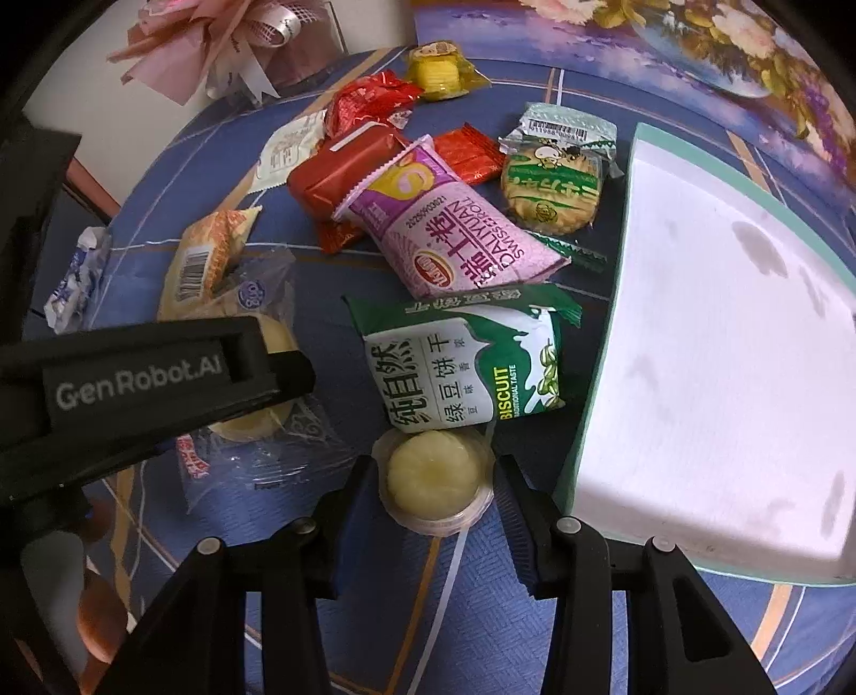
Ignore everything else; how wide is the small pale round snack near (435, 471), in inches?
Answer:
1.3 in
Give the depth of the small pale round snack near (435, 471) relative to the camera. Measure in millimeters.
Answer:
115 mm
